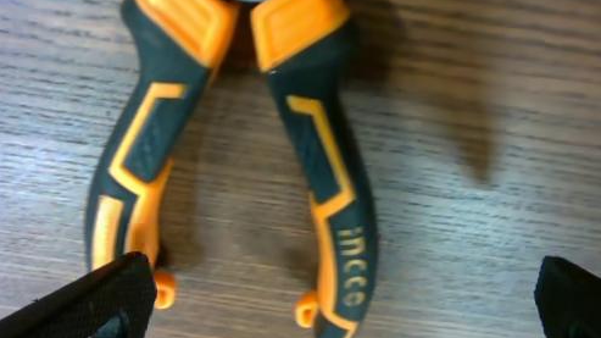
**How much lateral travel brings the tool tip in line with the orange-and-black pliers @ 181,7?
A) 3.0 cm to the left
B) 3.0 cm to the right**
A)

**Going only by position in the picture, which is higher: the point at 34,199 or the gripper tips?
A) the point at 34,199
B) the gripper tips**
A)

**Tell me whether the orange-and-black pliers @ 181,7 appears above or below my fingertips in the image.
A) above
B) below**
A)

